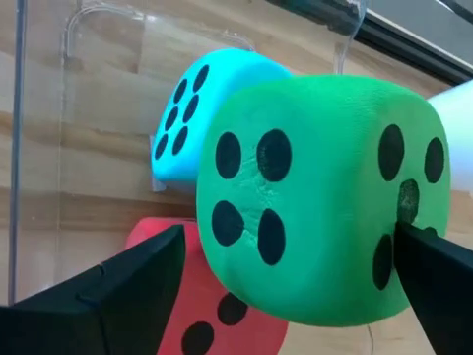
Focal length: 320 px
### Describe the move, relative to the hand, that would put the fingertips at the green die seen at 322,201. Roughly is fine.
right by 1 cm; up by 2 cm; back by 1 cm

